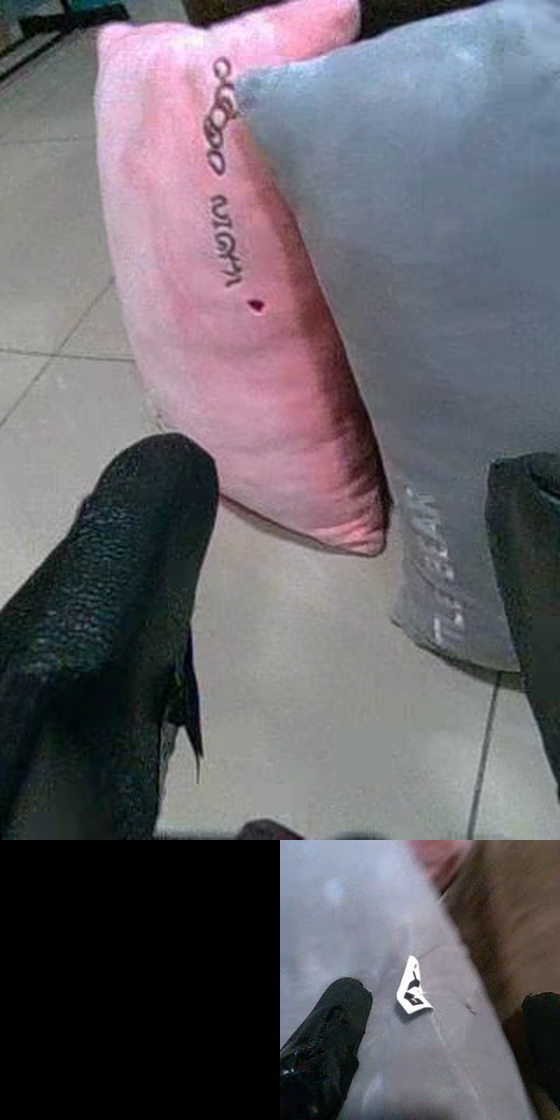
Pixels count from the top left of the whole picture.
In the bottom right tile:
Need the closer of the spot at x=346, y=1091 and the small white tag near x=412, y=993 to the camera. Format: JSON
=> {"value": "spot at x=346, y=1091"}
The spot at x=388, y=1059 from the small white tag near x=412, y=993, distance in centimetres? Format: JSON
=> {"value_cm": 2.8}
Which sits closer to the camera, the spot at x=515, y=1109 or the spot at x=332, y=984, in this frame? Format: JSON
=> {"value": "spot at x=515, y=1109"}
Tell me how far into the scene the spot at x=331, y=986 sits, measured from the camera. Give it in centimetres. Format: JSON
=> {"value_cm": 10.0}
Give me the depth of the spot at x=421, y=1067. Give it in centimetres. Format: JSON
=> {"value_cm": 8.3}
